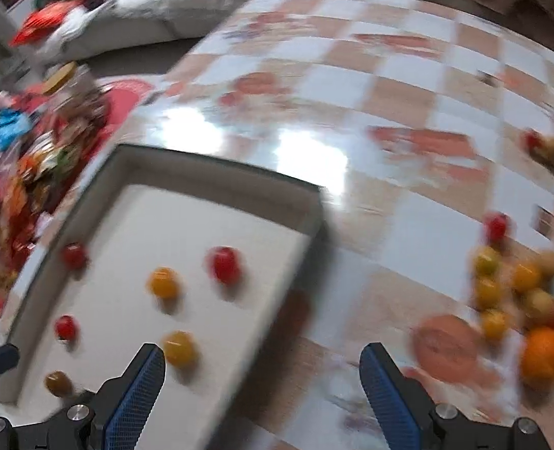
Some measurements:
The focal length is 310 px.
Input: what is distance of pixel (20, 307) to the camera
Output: 20.3 cm
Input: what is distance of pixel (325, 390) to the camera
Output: 16.8 cm
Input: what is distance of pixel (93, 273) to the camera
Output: 23.9 cm
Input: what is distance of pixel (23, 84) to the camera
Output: 237.1 cm
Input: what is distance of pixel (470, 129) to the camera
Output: 23.4 cm
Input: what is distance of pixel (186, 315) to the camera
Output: 20.3 cm
